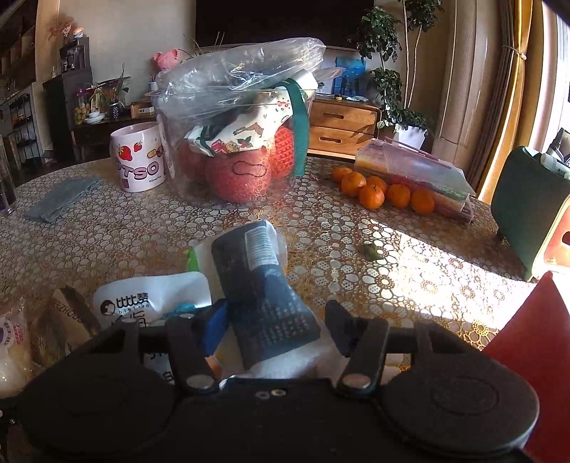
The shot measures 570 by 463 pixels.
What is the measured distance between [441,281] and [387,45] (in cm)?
151.4

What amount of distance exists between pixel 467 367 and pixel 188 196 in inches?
14.02

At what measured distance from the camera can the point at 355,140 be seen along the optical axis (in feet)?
4.607

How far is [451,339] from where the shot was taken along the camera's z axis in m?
0.071

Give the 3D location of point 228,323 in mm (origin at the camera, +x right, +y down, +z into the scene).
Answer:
(-25, 40, 128)

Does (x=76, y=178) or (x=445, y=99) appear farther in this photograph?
(x=445, y=99)

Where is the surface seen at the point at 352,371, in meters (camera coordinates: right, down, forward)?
(0.018, 0.032, 0.060)

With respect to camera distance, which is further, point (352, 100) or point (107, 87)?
point (107, 87)

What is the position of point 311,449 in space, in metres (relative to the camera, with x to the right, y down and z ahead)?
(0.006, 0.038, 0.037)

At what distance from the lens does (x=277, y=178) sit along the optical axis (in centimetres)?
34.8

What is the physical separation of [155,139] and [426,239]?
39.5 centimetres

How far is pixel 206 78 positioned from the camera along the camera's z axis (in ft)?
0.888

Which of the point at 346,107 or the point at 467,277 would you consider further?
the point at 346,107

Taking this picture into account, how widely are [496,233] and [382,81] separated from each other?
1.378 metres

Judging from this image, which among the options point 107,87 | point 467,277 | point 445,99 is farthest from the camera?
point 107,87

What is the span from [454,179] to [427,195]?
0.247ft

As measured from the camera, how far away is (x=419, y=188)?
13.22 inches

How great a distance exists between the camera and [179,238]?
0.275m

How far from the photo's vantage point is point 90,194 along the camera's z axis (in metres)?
0.358

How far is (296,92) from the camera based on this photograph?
23.3 cm

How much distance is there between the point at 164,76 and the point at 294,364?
345 mm

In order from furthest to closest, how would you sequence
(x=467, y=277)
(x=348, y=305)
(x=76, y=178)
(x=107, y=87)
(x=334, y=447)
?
(x=107, y=87), (x=76, y=178), (x=467, y=277), (x=348, y=305), (x=334, y=447)

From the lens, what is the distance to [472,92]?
96.8 centimetres
